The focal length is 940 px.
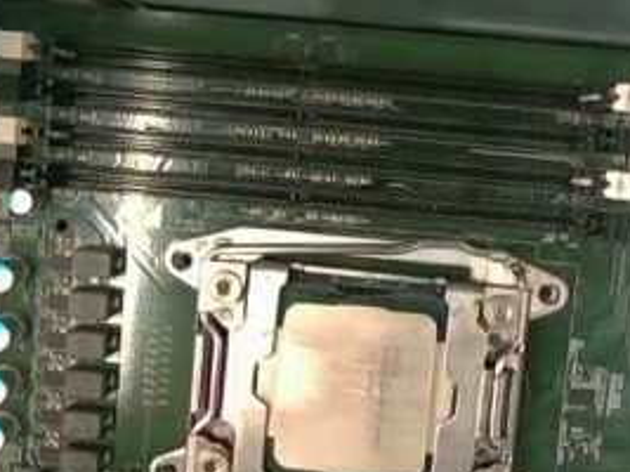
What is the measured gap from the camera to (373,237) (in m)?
0.24

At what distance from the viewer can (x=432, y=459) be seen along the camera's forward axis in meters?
0.24

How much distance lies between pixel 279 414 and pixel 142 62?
0.10m

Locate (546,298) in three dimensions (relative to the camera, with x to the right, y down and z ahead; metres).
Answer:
(0.060, 0.016, 0.239)

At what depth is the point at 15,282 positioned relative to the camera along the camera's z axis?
9.72 inches

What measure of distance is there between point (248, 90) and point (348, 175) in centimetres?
3.3

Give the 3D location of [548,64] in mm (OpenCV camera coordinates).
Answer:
(59, -43, 233)

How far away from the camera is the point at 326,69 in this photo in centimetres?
23.7

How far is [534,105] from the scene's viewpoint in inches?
9.17

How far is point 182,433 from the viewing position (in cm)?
25.0

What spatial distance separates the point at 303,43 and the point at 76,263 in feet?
0.26

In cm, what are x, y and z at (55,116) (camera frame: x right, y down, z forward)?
(-6.6, -3.0, 24.1)

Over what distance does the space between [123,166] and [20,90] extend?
0.03m

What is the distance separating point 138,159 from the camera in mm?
244

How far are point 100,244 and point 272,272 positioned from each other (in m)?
0.05

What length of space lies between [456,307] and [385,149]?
0.144 ft

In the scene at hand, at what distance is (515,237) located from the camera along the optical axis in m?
0.24

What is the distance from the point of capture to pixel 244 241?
9.60 inches
